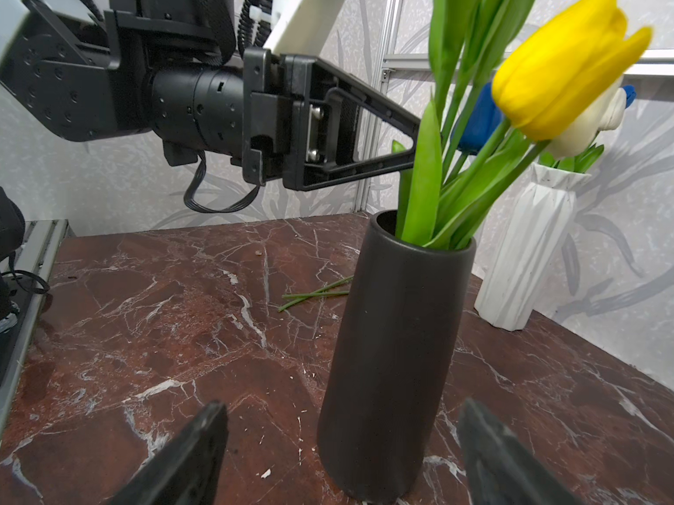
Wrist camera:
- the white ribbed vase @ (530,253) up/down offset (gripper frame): down 11.5 cm
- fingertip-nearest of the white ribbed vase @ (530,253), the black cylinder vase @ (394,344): the black cylinder vase
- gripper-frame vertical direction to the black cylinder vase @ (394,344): down
